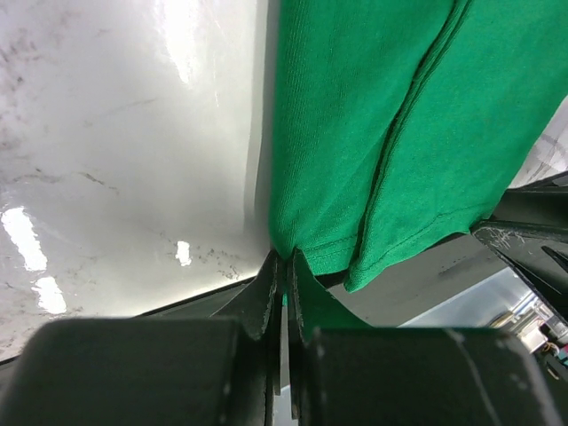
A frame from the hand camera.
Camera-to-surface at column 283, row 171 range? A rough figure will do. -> Estimated at 11 cm.
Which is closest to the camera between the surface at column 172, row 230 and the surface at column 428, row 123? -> The surface at column 172, row 230, I think.
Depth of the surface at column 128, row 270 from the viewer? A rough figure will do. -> 11 cm, roughly.
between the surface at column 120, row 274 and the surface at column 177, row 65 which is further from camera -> My answer is the surface at column 120, row 274.
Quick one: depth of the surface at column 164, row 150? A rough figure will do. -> Depth: 9 cm.
